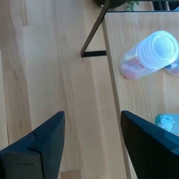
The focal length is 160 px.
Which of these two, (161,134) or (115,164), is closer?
(161,134)

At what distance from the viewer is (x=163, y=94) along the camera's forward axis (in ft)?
0.681

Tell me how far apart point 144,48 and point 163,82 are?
0.273 ft

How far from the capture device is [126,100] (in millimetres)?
194

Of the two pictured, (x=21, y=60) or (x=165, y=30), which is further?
(x=21, y=60)

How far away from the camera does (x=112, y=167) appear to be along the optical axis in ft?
1.067

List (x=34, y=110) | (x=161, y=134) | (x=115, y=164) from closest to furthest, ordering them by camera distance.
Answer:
(x=161, y=134) → (x=34, y=110) → (x=115, y=164)

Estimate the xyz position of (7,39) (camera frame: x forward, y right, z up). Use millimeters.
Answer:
(308, -162, 98)

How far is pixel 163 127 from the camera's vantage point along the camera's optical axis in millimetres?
190

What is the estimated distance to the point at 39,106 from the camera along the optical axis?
306 millimetres

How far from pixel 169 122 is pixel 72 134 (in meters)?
0.185

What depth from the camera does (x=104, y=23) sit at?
0.206 meters

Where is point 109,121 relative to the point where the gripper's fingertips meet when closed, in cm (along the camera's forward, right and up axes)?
(22.7, 3.6, -4.8)

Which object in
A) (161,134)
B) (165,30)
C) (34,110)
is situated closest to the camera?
(161,134)

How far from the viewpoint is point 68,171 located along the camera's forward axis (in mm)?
303

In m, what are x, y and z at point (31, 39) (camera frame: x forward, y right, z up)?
(0.319, -0.119, 0.100)

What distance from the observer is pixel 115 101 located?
0.654 feet

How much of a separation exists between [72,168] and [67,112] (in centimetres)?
10.6

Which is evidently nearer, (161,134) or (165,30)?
(161,134)

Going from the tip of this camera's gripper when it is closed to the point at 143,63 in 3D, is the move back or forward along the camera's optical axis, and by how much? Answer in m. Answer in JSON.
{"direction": "forward", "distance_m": 0.045}

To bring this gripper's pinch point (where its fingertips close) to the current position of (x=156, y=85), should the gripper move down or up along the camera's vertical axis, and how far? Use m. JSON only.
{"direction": "up", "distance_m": 0.024}

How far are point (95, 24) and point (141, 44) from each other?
0.101 meters

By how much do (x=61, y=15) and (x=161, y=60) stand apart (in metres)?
0.271

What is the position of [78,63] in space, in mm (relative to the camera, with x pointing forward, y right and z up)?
(338, -23, 54)

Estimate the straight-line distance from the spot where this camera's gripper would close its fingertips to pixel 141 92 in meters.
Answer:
0.109

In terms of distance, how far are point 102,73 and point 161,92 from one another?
0.520 ft

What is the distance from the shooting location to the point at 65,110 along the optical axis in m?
0.317
